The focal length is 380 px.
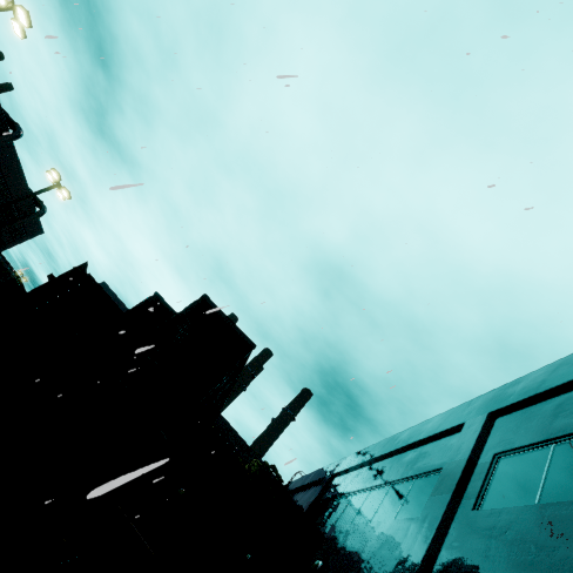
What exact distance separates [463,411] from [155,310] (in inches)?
496

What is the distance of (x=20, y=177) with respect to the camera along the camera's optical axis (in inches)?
1865

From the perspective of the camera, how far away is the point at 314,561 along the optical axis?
13531mm

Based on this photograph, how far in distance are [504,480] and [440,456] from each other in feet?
10.0

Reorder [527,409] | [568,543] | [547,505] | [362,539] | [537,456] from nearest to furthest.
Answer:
[568,543]
[547,505]
[537,456]
[527,409]
[362,539]

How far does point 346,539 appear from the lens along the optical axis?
12.6 meters

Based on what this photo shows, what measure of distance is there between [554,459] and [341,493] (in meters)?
10.7

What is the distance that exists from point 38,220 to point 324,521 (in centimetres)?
5863

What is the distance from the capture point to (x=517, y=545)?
22.1 feet

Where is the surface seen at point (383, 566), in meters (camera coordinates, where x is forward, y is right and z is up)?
(9.67, 2.22, -6.48)

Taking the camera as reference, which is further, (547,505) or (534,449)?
(534,449)

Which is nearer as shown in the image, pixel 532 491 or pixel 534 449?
pixel 532 491

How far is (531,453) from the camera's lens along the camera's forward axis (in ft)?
27.5

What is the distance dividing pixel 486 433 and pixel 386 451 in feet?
18.5

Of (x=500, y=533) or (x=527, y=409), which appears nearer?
(x=500, y=533)

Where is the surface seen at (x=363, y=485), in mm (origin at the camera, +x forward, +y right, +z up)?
(15054, 2790, -7305)

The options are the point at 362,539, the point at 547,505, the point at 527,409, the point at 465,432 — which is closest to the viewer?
the point at 547,505

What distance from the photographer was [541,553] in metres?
6.22

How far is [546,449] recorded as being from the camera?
8.08 metres

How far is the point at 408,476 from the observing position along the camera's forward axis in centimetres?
1230

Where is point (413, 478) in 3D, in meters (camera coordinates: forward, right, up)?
(12.02, 3.72, -5.59)

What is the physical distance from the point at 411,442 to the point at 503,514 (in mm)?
6061

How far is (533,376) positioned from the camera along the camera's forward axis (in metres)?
9.81
